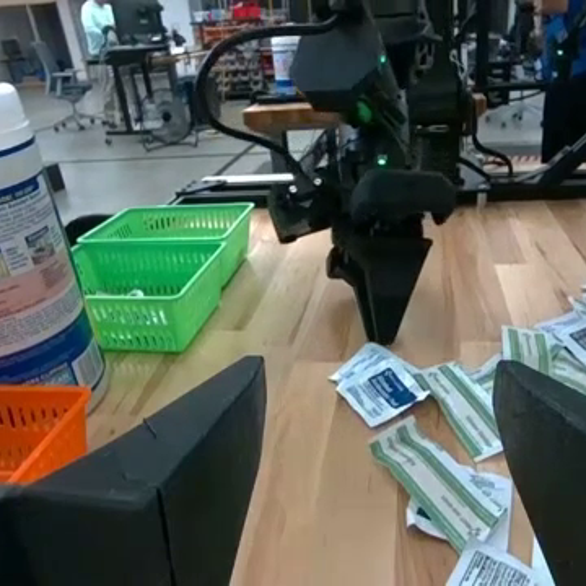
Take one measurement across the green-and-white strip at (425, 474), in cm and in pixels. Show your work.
Actual span ≈ 8.7 cm
Opposite edges: (382, 431), (487, 536)
Span in the image = √((487 - 382)² + (536 - 431)²) = 148 px
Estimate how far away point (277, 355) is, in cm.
42.1
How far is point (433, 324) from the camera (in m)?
0.450
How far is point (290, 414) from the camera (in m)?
0.356
